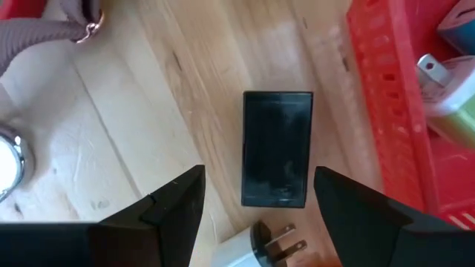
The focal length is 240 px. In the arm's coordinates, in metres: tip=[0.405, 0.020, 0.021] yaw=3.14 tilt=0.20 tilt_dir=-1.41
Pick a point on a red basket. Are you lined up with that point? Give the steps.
Red basket: pixel (427, 167)
Where the gripper would land: (259, 165)
Error right in the image ~ 0.056 m
Error up in the image ~ 0.012 m
Image right, in the arm's axes = (cos(yaw), sin(yaw)) = (cos(3.14), sin(3.14)) = (-1.000, 0.002)
Image up, in the arm's axes = (-sin(yaw), cos(yaw)) = (-0.002, -1.000)
Move = error right * image right + error up * image up = 0.056 * (-1.000, 0.002) + 0.012 * (-0.002, -1.000) = (-0.056, -0.012) m
New position = tip + move = (0.405, 0.020) + (-0.056, -0.012) = (0.349, 0.008) m
Distance to move = sqrt((-0.056)**2 + (-0.012)**2) = 0.057 m
Lined up (within 0.02 m)? 0.057 >= 0.02, so no
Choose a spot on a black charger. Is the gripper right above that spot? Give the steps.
Black charger: pixel (277, 110)
Where the gripper would land: (259, 165)
Error right in the image ~ 0.008 m
Error up in the image ~ 0.028 m
Image right, in the arm's axes = (cos(yaw), sin(yaw)) = (cos(3.14), sin(3.14)) = (-1.000, 0.002)
Image up, in the arm's axes = (-sin(yaw), cos(yaw)) = (-0.002, -1.000)
Move = error right * image right + error up * image up = 0.008 * (-1.000, 0.002) + 0.028 * (-0.002, -1.000) = (-0.008, -0.028) m
New position = tip + move = (0.405, 0.020) + (-0.008, -0.028) = (0.397, -0.008) m
Distance to move = sqrt((-0.008)**2 + (-0.028)**2) = 0.029 m
Lined up (within 0.02 m)? 0.029 >= 0.02, so no
